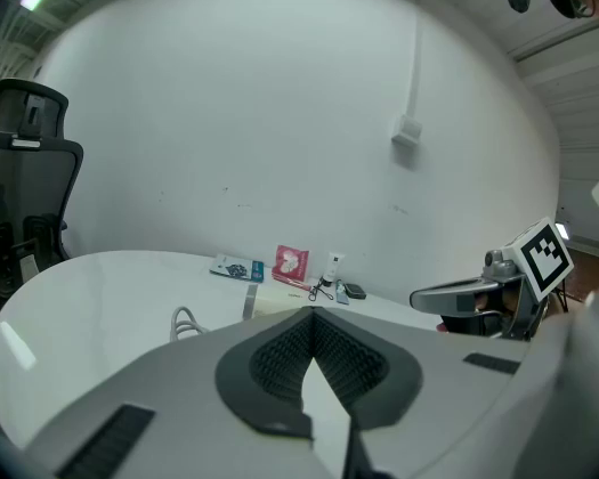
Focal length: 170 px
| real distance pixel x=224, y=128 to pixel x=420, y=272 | 881 millimetres |
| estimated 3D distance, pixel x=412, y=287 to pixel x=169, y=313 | 773 millimetres |
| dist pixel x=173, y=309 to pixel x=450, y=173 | 933 millimetres |
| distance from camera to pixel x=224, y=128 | 462 millimetres |
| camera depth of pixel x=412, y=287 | 608 millimetres |
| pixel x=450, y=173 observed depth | 501 millimetres |
